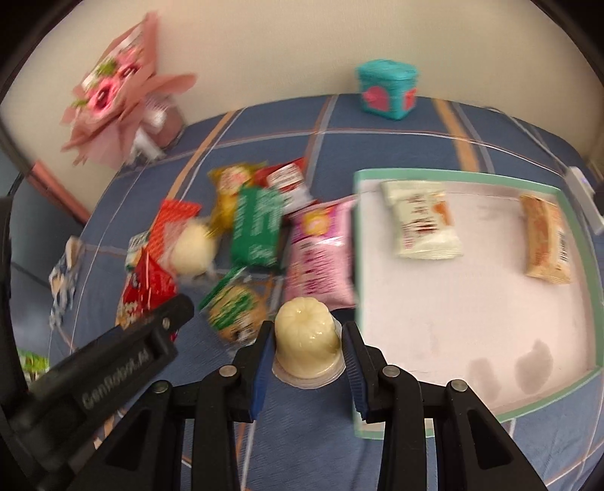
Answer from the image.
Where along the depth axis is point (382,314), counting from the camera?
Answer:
About 18.1cm
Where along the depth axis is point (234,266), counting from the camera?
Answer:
About 21.8cm
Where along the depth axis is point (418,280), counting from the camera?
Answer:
About 18.5cm
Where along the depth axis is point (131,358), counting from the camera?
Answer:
About 6.4cm
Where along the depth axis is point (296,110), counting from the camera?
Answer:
About 35.7cm
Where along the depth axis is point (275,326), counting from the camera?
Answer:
About 11.0cm
